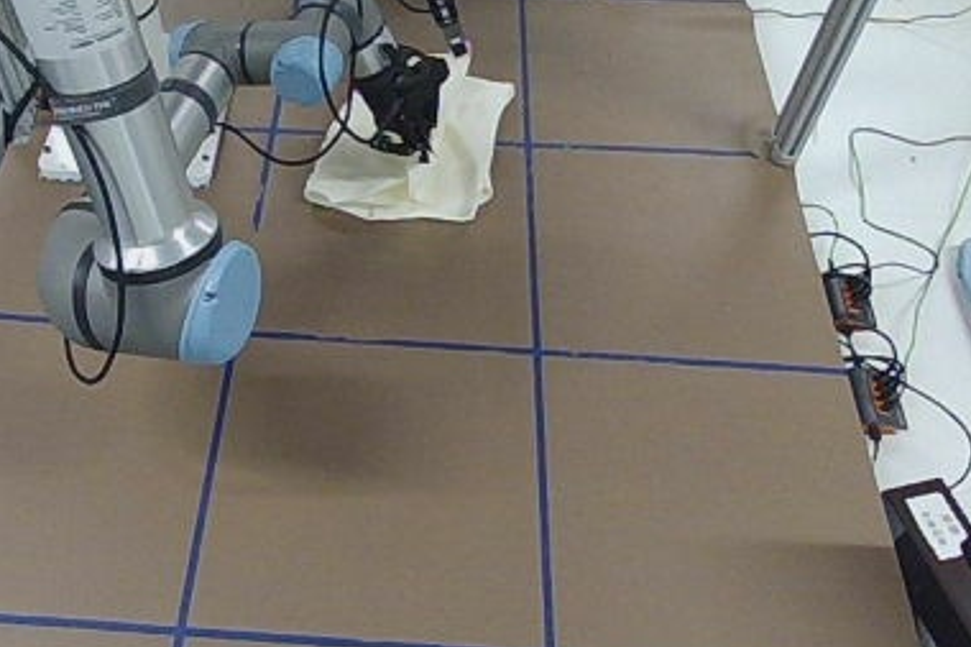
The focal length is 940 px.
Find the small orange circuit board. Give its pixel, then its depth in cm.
(849, 295), 138.0 cm
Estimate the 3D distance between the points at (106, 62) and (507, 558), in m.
0.678
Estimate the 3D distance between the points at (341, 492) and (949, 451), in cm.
83.3
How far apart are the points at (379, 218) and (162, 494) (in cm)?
51.4
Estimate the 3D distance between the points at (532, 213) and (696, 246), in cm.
23.6
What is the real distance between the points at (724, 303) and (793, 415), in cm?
18.8
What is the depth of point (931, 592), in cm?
109.3
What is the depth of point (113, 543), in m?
1.082
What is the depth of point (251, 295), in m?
0.896
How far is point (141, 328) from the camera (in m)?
0.854
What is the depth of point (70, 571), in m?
1.061
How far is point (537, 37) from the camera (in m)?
1.629
